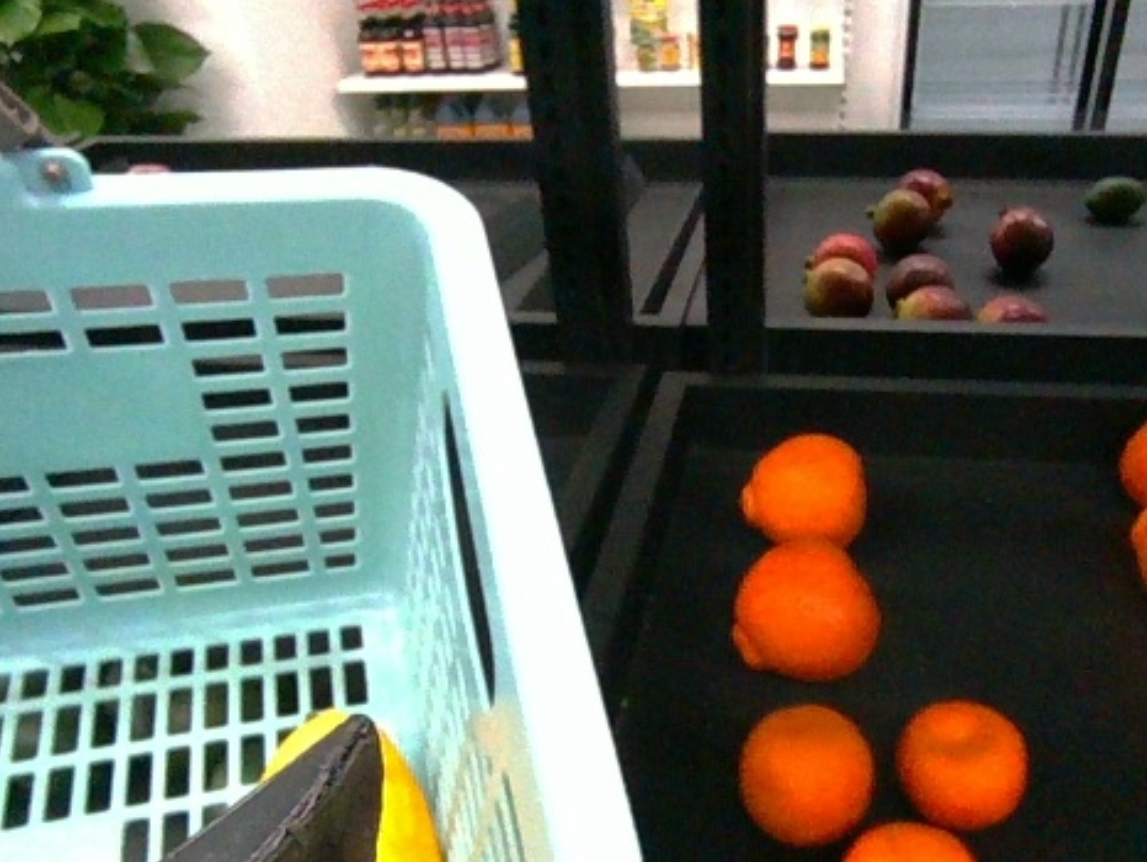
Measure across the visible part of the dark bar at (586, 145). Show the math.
Physical size ~ 6.1 cm
Opposite edges: (536, 152), (619, 142)
Apparent size = sqrt((619 - 536)**2 + (152 - 142)**2) = 84 px
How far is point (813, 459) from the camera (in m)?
0.707
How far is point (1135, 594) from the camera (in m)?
0.732
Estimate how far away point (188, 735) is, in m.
0.388
